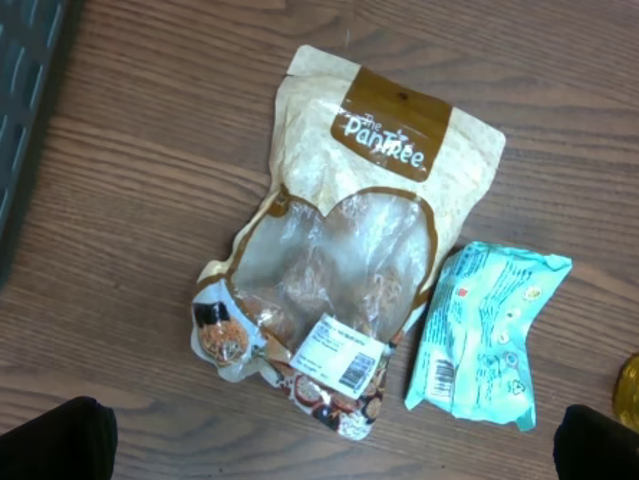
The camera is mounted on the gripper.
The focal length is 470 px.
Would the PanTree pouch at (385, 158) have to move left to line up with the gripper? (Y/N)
Y

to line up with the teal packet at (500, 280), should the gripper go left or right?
Right

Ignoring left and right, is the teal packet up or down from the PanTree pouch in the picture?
Down

